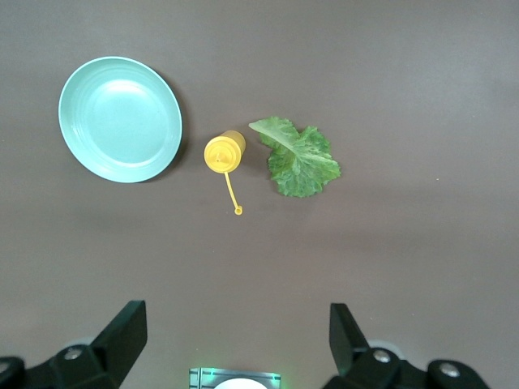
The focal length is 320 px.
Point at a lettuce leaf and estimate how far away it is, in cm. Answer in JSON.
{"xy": [302, 165], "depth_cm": 52.9}
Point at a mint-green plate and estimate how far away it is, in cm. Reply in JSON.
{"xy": [119, 111], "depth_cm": 52.0}
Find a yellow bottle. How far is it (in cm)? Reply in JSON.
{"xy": [224, 150], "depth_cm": 39.0}
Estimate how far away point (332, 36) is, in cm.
49.0
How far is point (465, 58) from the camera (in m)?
0.50
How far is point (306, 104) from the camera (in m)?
0.52
